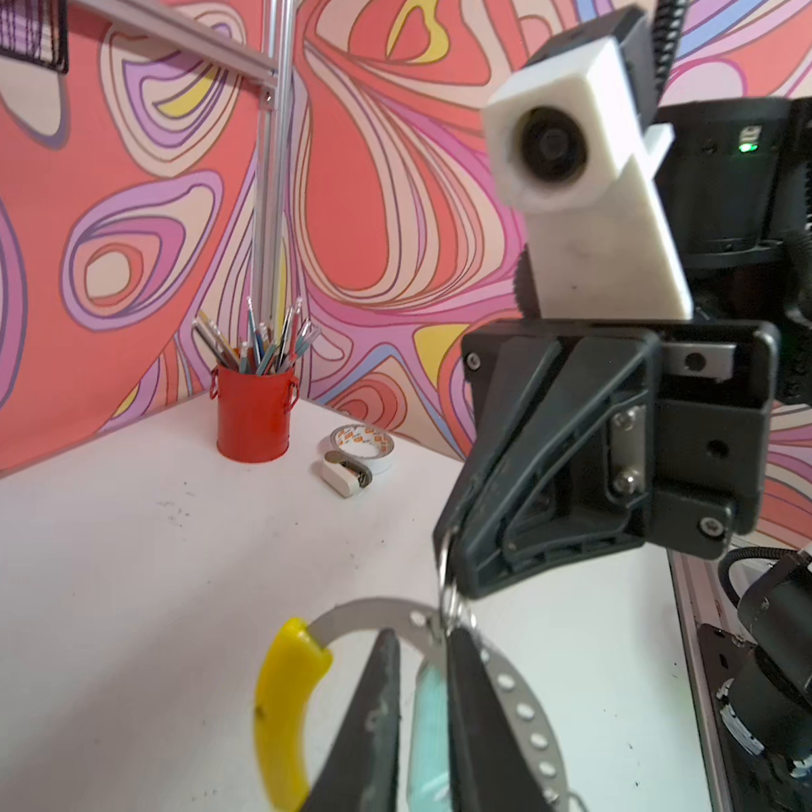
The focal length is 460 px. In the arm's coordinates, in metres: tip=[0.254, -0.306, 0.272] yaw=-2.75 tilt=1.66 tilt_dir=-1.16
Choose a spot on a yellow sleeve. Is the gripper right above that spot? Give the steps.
Yellow sleeve: at (285, 708)
Going straight down, the gripper lands: below the image
Error right in the image ≈ -0.025 m
Error up in the image ≈ -0.010 m, after correcting for the viewing angle (in raw pixels, the point is above the landing spot)
Image right, in the arm's axes = (cos(yaw), sin(yaw)) = (cos(-2.75), sin(-2.75)) = (-0.924, -0.382)
Image up, in the arm's axes = (-sin(yaw), cos(yaw)) = (0.382, -0.924)
Move = error right × image right + error up × image up = -0.025 × (-0.924, -0.382) + (-0.010) × (0.382, -0.924) = (0.019, 0.019) m
Target = tip + move = (0.254, -0.306) + (0.019, 0.019) = (0.273, -0.287) m
Distance to move = √(0.019² + 0.019²) = 0.027 m
Lined up (within 0.02 m)? 0.027 ≥ 0.02, so no
